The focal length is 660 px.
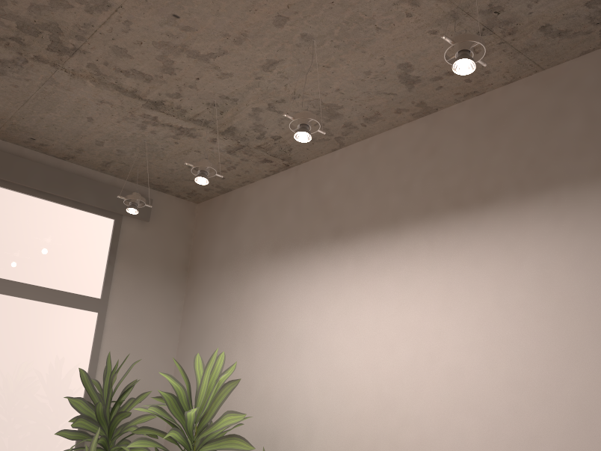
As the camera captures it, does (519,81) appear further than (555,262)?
Yes

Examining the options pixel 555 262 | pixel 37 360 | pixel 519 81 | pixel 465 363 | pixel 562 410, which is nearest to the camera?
pixel 562 410

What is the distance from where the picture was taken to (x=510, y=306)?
279 centimetres

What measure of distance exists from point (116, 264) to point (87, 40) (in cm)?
201

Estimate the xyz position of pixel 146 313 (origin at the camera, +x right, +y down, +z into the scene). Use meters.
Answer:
(-1.14, 0.65, 4.83)

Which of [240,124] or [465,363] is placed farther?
[240,124]

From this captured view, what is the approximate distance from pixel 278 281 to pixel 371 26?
183 cm

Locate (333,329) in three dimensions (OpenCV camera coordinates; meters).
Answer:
(0.18, 0.58, 3.62)

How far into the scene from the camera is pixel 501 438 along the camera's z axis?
2.65 m

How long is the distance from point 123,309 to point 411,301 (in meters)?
2.37

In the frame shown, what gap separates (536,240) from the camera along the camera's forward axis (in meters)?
2.78

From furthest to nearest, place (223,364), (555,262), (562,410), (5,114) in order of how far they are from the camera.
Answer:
(5,114)
(223,364)
(555,262)
(562,410)

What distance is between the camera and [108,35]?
307 centimetres

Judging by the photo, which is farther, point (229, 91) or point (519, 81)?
point (229, 91)

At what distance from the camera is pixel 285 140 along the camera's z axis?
13.0 ft

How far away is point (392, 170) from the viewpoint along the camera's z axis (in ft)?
11.8

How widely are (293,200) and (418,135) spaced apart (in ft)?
3.42

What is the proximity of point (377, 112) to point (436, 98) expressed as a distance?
0.34m

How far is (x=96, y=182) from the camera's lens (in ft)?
15.5

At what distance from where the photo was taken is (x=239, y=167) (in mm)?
4457

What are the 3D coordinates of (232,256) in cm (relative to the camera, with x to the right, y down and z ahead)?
(-48, 22, 465)

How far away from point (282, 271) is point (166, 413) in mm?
1288

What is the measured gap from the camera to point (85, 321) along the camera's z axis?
4525mm
